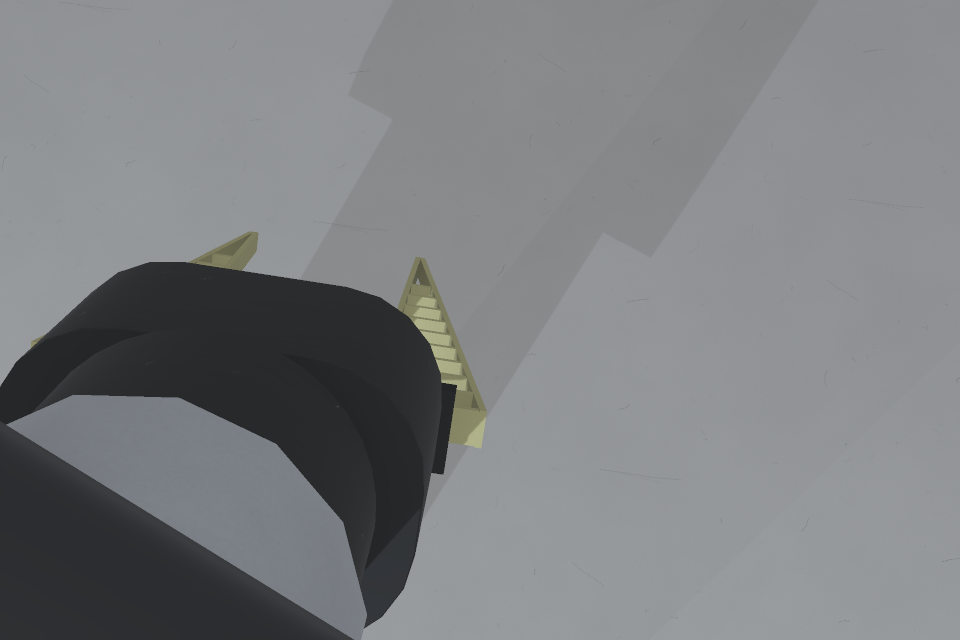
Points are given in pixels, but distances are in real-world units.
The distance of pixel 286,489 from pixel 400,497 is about 5.9 cm.
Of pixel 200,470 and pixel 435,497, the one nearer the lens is pixel 200,470.
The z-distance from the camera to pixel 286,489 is 21.6 cm.
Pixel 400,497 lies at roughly 27.3 cm from the camera.
